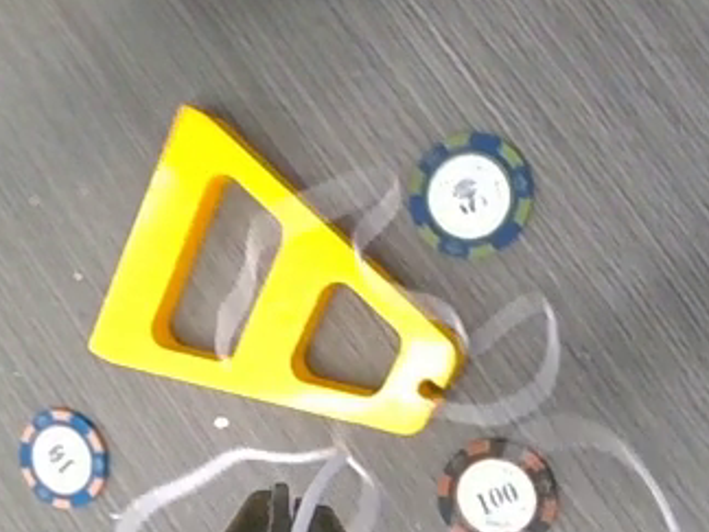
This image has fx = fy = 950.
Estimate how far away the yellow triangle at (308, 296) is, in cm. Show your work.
Physical size: about 12.4 cm
Endpoints: (134, 228), (460, 356)
Apparent size = sqrt((460 - 134)^2 + (356 - 228)^2) = 350 px
Depth = focal length * physical size / apparent size = 950 * 12.4 / 350 = 33.7 cm
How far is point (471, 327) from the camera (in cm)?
31.7
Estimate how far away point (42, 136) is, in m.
0.363
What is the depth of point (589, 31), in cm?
29.0
